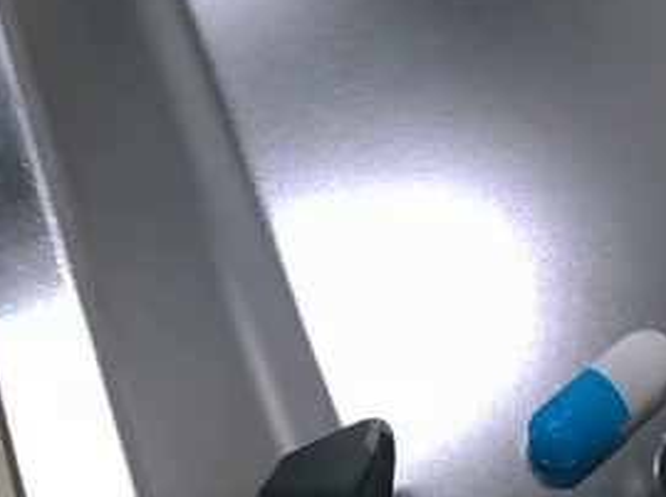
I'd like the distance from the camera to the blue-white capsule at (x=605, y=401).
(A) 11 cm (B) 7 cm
A
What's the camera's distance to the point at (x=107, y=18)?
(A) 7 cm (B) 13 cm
B
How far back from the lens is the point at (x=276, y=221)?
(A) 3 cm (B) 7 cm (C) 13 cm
C
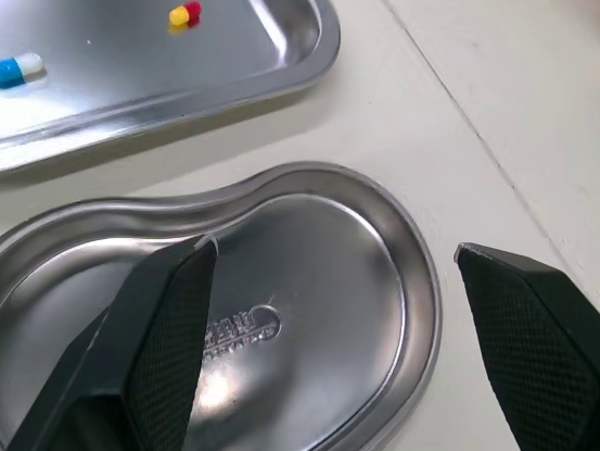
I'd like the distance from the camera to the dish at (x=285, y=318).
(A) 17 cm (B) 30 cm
A
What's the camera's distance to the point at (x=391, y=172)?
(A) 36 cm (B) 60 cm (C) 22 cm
C
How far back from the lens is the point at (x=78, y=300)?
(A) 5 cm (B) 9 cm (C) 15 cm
C
